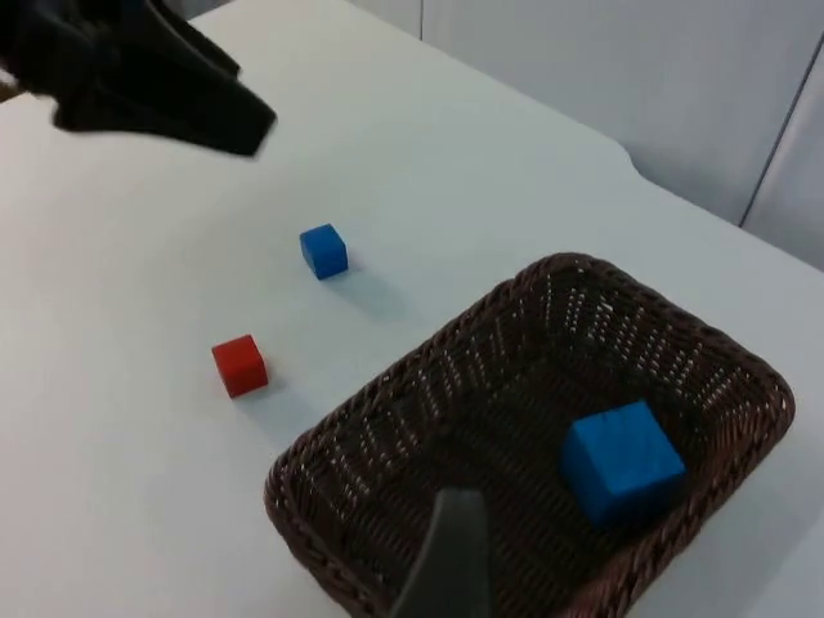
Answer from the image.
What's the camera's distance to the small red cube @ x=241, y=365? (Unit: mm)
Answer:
545 mm.
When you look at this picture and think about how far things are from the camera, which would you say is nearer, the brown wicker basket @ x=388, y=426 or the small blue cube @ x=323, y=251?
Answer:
The brown wicker basket.
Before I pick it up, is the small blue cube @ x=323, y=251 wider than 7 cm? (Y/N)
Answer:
N.
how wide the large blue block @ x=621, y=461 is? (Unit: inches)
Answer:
2.7 in.
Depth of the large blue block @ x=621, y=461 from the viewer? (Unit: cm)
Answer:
45.3 cm.
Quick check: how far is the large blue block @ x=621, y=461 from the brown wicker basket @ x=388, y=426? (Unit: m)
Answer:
0.141 m.
